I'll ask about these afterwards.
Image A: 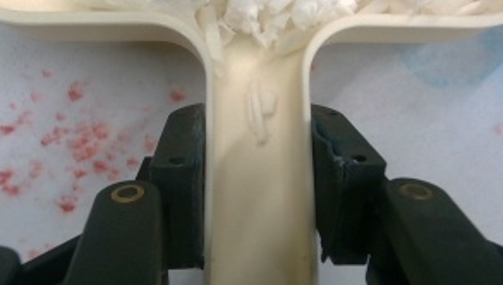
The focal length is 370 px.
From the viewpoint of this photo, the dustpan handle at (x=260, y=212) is 93 mm away.
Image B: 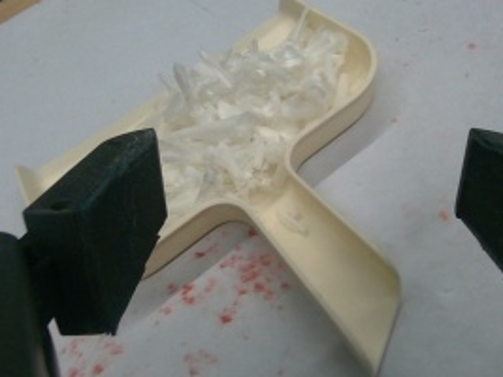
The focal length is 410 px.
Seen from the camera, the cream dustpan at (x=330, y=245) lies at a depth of 162 mm.
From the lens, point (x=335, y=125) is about 183 mm away.
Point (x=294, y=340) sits 147 mm from the camera.
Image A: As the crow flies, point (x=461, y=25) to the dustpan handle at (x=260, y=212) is 66 mm.
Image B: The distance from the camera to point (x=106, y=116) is 251 mm.
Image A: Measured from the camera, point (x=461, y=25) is 93 mm away.
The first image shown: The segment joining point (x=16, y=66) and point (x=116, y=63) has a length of 31 mm.
